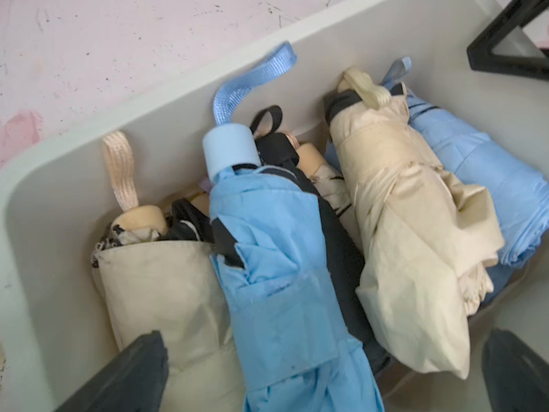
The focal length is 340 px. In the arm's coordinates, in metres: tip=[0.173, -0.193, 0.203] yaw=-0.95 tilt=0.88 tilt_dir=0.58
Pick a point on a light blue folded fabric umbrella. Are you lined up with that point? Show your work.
Light blue folded fabric umbrella: at (276, 284)
Where the gripper would land, going straight down: (318, 341)
Gap right in the picture ≈ -0.018 m
Gap up in the picture ≈ 0.021 m
Picture right, in the arm's axes = (cos(yaw), sin(yaw)) = (cos(-0.95), sin(-0.95)) = (0.582, -0.813)
Picture up, in the arm's axes = (-sin(yaw), cos(yaw)) = (0.813, 0.582)
Move = gap right × picture right + gap up × picture up = -0.018 × (0.582, -0.813) + 0.021 × (0.813, 0.582) = (0.007, 0.027) m
Goal = tip + move = (0.173, -0.193) + (0.007, 0.027) = (0.180, -0.166) m
Length of the move = √(0.007² + 0.027²) = 0.028 m
Lined up (within 0.02 m)? 0.028 ≥ 0.02, so no
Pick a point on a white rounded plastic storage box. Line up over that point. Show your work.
White rounded plastic storage box: at (17, 199)
Where the gripper would land, going straight down: (318, 341)
Gap right in the picture ≈ -0.138 m
Gap up in the picture ≈ 0.056 m
Picture right, in the arm's axes = (cos(yaw), sin(yaw)) = (cos(-0.95), sin(-0.95)) = (0.582, -0.813)
Picture up, in the arm's axes = (-sin(yaw), cos(yaw)) = (0.813, 0.582)
Move = gap right × picture right + gap up × picture up = -0.138 × (0.582, -0.813) + 0.056 × (0.813, 0.582) = (-0.035, 0.145) m
Goal = tip + move = (0.173, -0.193) + (-0.035, 0.145) = (0.138, -0.048) m
Length of the move = √((-0.035)² + 0.145²) = 0.149 m
Lined up before the move (within 0.02 m)? 0.149 ≥ 0.02, so no
